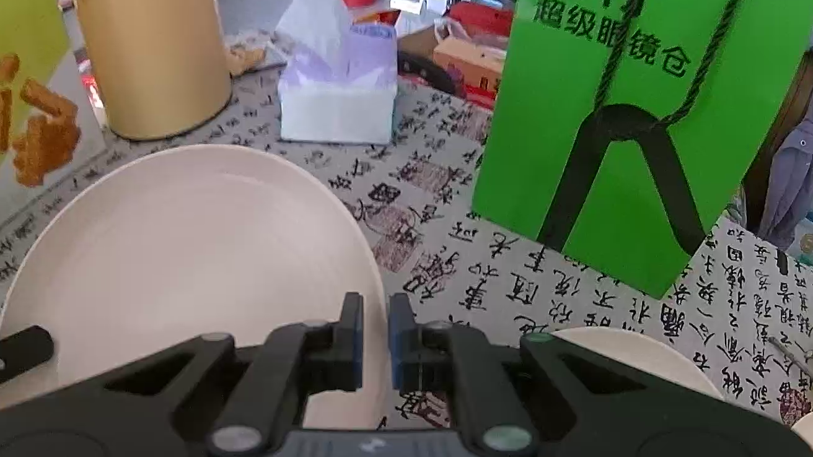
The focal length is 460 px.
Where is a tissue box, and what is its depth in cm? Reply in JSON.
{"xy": [326, 107], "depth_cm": 39.7}
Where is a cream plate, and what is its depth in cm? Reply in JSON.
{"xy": [191, 241], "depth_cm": 21.5}
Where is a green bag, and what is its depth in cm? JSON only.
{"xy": [667, 15], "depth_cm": 20.2}
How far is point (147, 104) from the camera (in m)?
0.40
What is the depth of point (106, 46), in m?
0.35
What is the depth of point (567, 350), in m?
0.08
